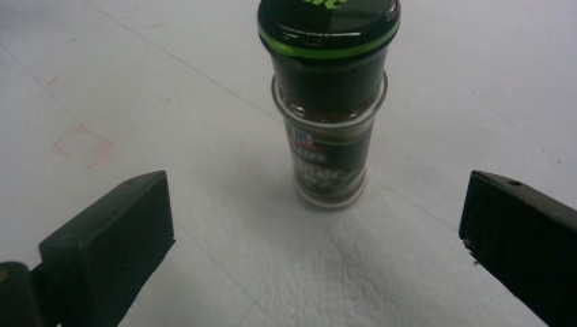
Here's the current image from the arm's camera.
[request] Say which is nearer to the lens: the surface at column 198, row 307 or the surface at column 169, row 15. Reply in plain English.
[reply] The surface at column 198, row 307 is the nearer one.
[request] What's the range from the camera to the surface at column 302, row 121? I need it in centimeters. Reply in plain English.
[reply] Maybe 10 centimetres.
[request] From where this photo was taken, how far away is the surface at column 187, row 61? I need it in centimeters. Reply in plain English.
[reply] Looks like 25 centimetres.
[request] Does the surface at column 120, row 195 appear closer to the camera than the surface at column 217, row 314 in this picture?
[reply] Yes.
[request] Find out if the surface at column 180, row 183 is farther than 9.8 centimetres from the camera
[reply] Yes.
